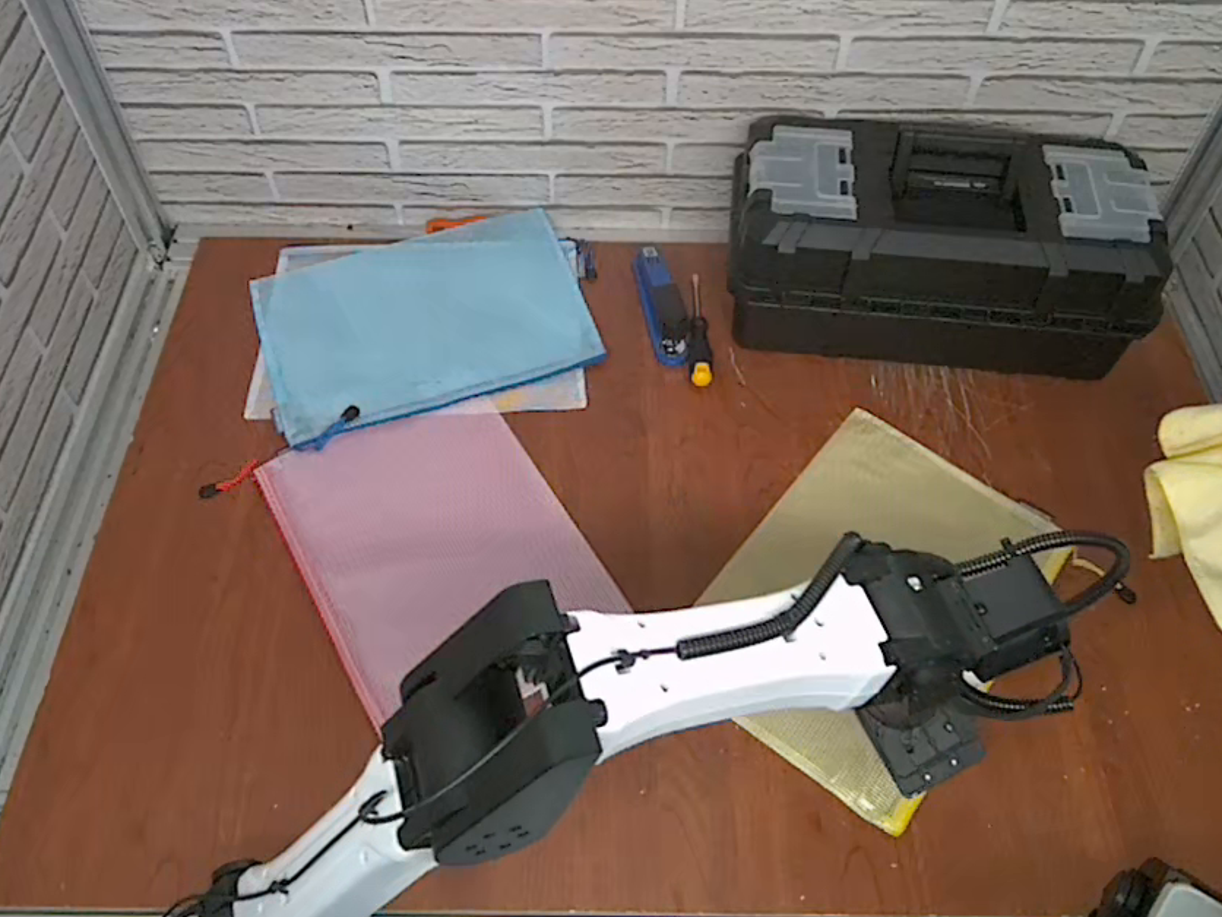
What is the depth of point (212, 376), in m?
1.105
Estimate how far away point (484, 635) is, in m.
0.525
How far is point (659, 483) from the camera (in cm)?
102.4
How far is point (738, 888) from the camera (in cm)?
81.6
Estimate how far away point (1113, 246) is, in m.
0.983
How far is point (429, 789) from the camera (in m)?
0.523
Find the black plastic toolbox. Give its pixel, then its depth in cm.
(969, 247), 99.8 cm
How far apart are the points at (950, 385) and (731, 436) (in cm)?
24.3
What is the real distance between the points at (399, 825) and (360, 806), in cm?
3.9
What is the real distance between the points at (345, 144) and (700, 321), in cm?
43.9
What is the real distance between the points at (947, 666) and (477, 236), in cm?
78.9
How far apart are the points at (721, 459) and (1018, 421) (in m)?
0.311
